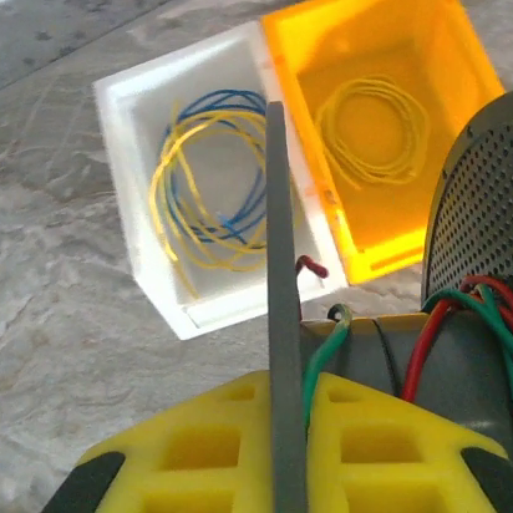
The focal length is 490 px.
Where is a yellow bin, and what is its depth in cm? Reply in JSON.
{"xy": [397, 26], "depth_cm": 35.8}
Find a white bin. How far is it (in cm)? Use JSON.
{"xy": [138, 96], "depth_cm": 34.3}
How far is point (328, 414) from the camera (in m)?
0.07
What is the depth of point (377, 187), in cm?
35.7
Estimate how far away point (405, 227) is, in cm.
34.8
